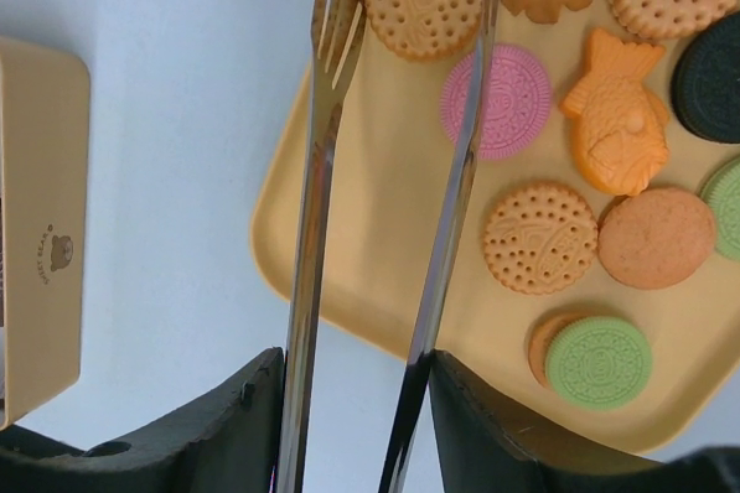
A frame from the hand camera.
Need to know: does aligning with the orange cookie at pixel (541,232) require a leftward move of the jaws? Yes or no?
No.

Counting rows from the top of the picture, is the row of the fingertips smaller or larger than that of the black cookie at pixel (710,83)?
Larger.

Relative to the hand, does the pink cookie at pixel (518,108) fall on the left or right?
right

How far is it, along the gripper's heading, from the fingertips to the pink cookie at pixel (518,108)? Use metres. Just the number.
0.102

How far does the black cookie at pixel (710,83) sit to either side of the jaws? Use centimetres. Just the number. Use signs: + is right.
13.0

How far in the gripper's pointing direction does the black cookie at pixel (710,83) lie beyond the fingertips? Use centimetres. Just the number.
9.2

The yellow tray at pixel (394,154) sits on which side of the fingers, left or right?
right

